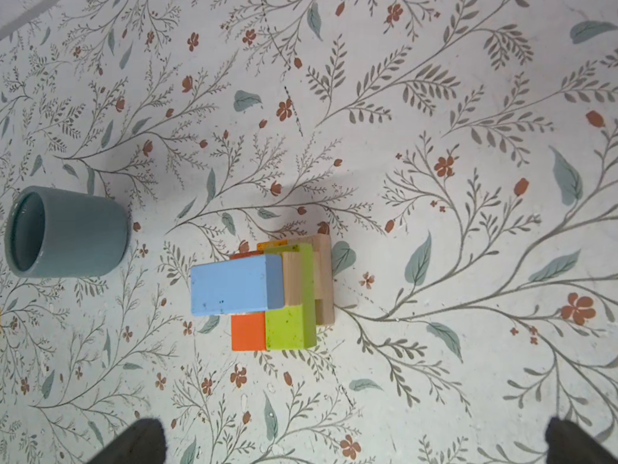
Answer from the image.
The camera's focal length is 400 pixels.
- Taking the teal cup at (68, 233) as the fixed target, in which direction, right or left, must the tower at (263, 294) travel within the frame?
= left
- If the tower at (263, 294) were pushed to the teal cup at (68, 233), would it move closer to the viewer or farther from the viewer?
= farther
